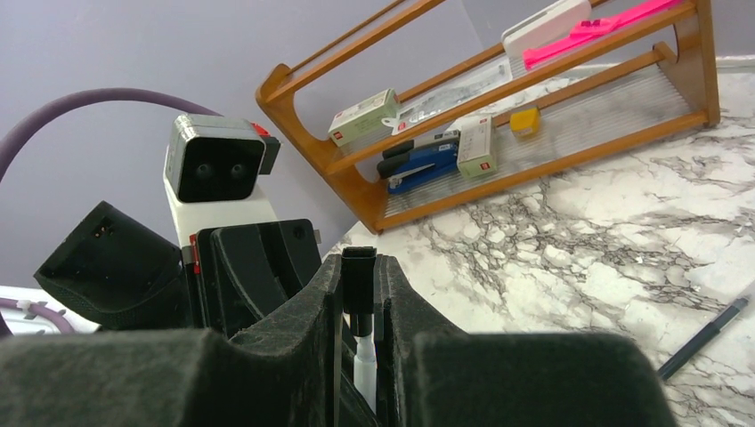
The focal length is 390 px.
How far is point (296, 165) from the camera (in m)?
0.71
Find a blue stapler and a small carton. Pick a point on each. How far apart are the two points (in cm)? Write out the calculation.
Blue stapler: at (412, 166), depth: about 68.5 cm
Small carton: at (357, 120), depth: about 59.5 cm
Offset across the image: about 11.0 cm
Depth offset = 68.5 - 59.5 = 9.0 cm
Total distance = sqrt(offset across the image^2 + depth offset^2) = sqrt(11.0^2 + 9.0^2) = 14.2 cm
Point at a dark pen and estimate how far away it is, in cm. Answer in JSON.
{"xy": [706, 334], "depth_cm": 31.7}
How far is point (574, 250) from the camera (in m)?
0.45
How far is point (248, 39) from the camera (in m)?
0.61
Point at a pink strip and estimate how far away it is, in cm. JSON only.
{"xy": [590, 30], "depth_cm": 43.1}
